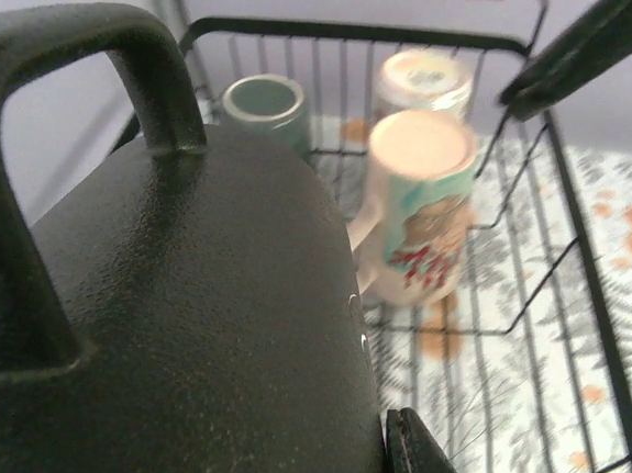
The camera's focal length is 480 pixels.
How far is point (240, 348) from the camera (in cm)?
6.6
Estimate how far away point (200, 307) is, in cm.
6.8
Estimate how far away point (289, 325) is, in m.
0.075
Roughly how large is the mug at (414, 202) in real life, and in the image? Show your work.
True span ≈ 15.7 cm
Endpoints: (393, 304), (433, 112)
Apparent span = √((433 - 393)² + (304 - 112)²) = 196 px
